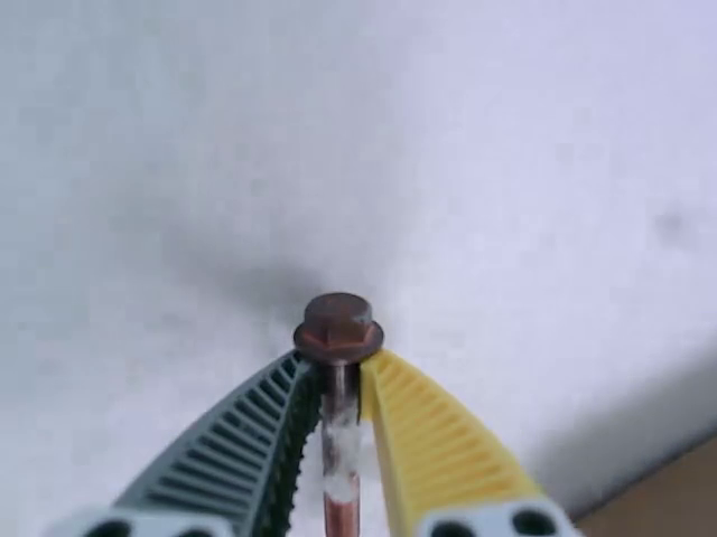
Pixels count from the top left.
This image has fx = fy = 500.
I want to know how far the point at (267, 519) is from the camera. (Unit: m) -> Roughly 0.08 m.
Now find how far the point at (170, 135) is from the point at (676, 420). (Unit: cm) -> They're about 20 cm apart.
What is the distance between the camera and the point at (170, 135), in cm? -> It's 13 cm away.
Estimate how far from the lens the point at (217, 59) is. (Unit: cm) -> Somewhere near 13 cm.
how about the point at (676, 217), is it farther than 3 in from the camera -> Yes.
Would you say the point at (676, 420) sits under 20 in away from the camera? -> Yes.
